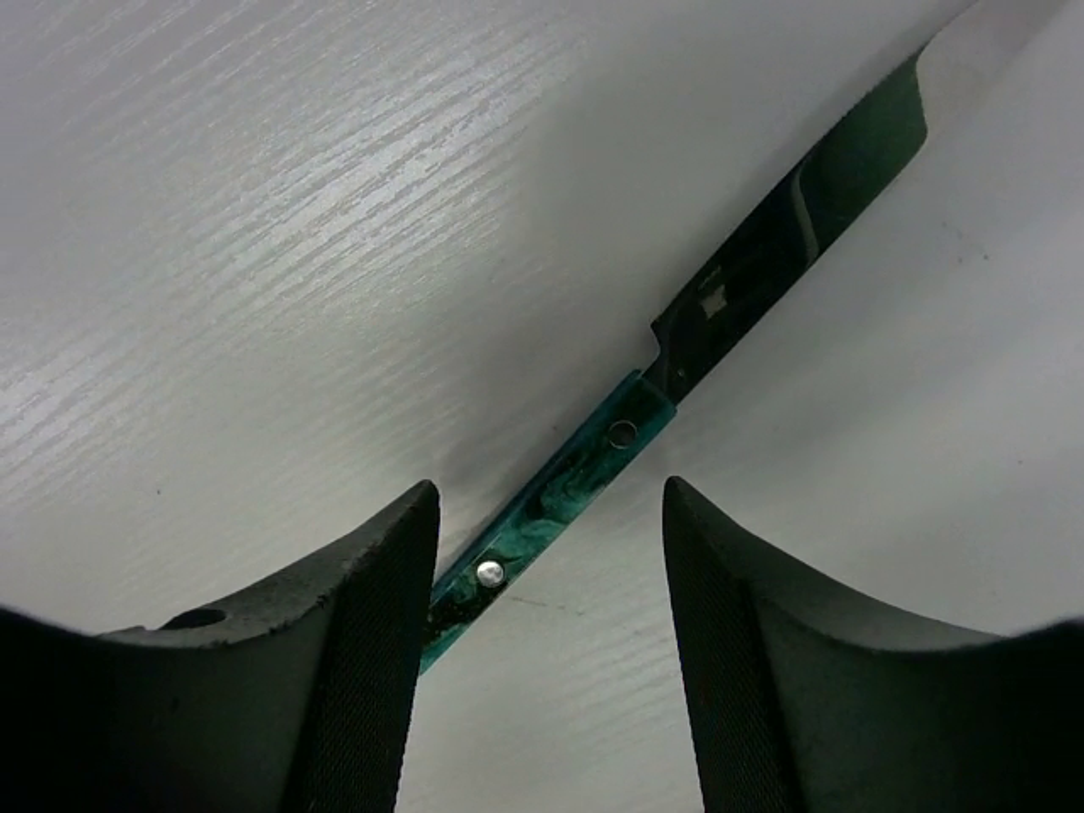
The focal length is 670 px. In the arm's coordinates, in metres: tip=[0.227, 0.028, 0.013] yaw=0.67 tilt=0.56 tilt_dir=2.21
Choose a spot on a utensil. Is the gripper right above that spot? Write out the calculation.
Utensil: pixel (669, 365)
Spot straight below the gripper: (543, 481)
Gap right in the image ≈ 0.028 m
Gap up in the image ≈ 0.027 m
Image right, in the arm's axes = (cos(yaw), sin(yaw)) = (cos(0.67), sin(0.67)) = (0.784, 0.621)
Image up, in the arm's axes = (-sin(yaw), cos(yaw)) = (-0.621, 0.784)
Move = gap right × image right + gap up × image up = 0.028 × (0.784, 0.621) + 0.027 × (-0.621, 0.784) = (0.005, 0.039) m
New position = tip + move = (0.227, 0.028) + (0.005, 0.039) = (0.232, 0.067) m
Distance to move = √(0.005² + 0.039²) = 0.039 m
Lined up (within 0.02 m)? 0.039 ≥ 0.02, so no
